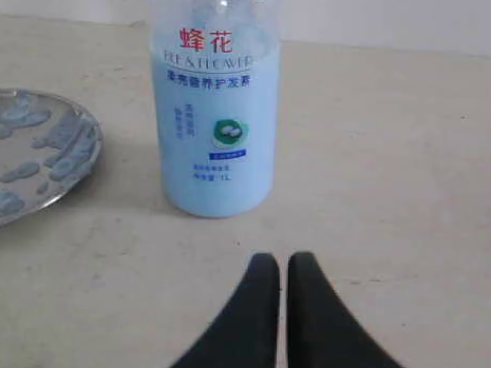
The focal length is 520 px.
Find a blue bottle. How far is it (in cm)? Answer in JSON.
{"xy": [212, 109], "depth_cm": 33.3}
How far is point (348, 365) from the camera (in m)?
0.073
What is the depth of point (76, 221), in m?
0.384
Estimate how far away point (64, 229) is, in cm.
37.7
